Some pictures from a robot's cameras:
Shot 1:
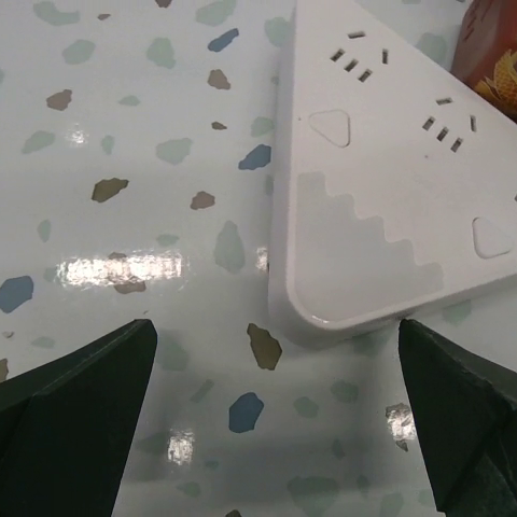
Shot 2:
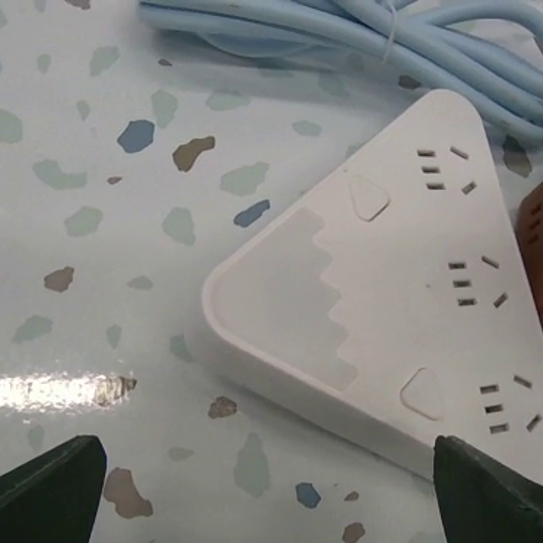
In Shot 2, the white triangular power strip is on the right.
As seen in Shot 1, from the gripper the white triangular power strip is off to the right.
